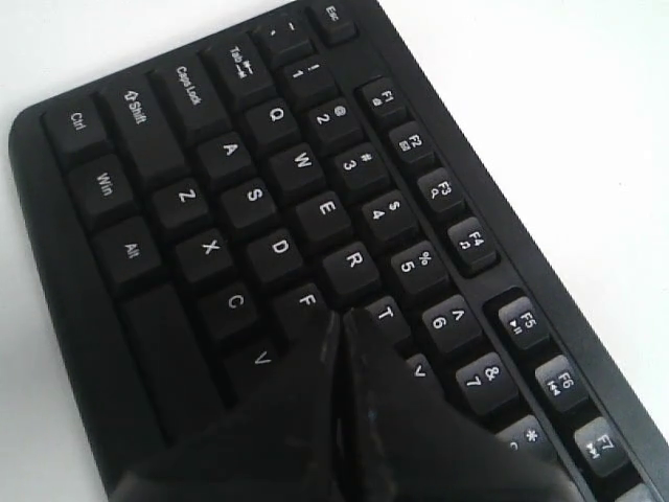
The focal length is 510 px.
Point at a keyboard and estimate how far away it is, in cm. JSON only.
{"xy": [275, 172], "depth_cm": 16.4}
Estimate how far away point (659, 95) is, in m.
0.209
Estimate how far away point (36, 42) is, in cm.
19.5
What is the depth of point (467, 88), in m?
0.205
